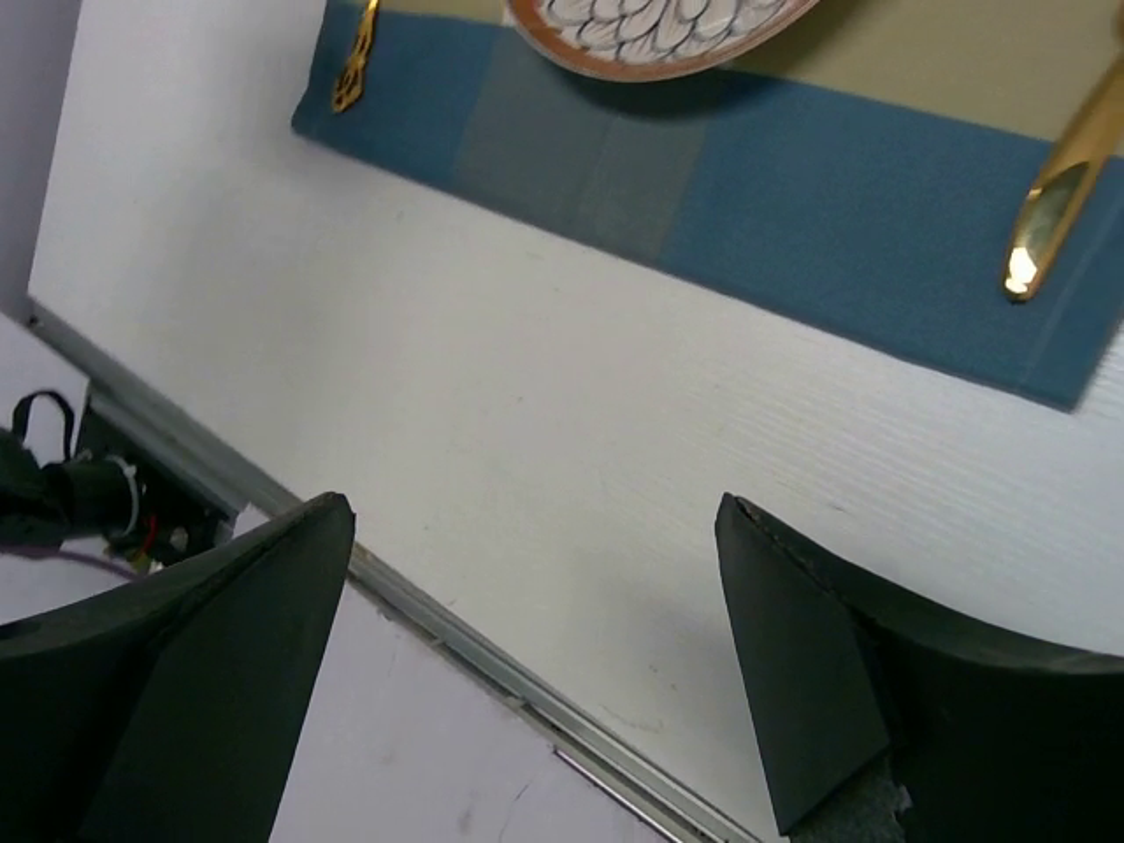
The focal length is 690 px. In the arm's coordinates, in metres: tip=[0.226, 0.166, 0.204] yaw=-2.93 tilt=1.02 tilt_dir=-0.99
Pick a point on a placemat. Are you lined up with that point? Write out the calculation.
Placemat: at (845, 211)
Spot straight below the gripper: (762, 479)
Offset right in the picture ≈ 0.037 m
Offset up in the picture ≈ 0.116 m
Picture right, in the arm's axes = (cos(yaw), sin(yaw)) = (cos(-2.93), sin(-2.93)) = (-0.978, -0.210)
Picture up, in the arm's axes = (-sin(yaw), cos(yaw)) = (0.210, -0.978)
Move = offset right · picture right + offset up · picture up = 0.037 · (-0.978, -0.210) + 0.116 · (0.210, -0.978) = (-0.012, -0.121) m
New position = tip + move = (0.226, 0.166) + (-0.012, -0.121) = (0.214, 0.045) m
Distance to move = √((-0.012)² + (-0.121)²) = 0.122 m
Lined up (within 0.02 m)? 0.122 ≥ 0.02, so no
